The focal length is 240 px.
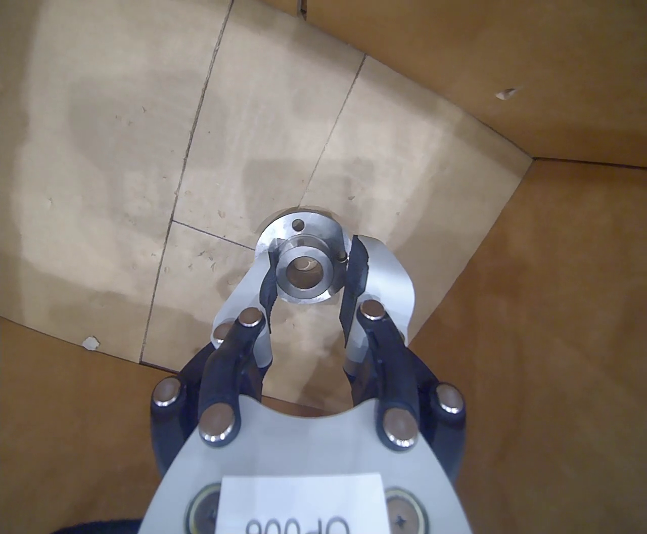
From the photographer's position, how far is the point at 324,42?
0.336ft

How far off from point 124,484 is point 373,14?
0.235m

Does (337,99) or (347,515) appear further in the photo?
(337,99)

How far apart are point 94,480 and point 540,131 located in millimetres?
267

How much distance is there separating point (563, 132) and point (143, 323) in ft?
0.786

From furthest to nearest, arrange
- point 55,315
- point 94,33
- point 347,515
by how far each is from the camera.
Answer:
1. point 55,315
2. point 94,33
3. point 347,515

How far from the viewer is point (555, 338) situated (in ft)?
0.304

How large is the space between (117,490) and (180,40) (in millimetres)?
216

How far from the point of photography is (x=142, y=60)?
0.329 feet

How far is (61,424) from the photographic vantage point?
11.9cm

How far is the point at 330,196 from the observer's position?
0.424 ft

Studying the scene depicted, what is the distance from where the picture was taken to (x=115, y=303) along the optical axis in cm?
14.7

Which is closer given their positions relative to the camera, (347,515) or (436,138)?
(347,515)

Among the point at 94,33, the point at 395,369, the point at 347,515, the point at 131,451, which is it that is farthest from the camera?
the point at 131,451

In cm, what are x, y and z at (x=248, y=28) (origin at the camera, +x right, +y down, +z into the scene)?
(-2.8, -9.9, 9.9)

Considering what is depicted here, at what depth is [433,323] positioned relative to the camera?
0.160m

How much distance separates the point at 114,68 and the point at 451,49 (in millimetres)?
139

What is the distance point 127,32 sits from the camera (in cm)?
9.5

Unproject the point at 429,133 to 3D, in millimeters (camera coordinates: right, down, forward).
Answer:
(58, -63, 119)

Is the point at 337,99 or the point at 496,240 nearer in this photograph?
the point at 337,99

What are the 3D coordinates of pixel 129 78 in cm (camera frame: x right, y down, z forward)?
(-8.3, -8.1, 10.3)

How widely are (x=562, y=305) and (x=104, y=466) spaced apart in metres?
0.232

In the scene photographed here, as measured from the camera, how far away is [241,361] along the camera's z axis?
0.244 ft
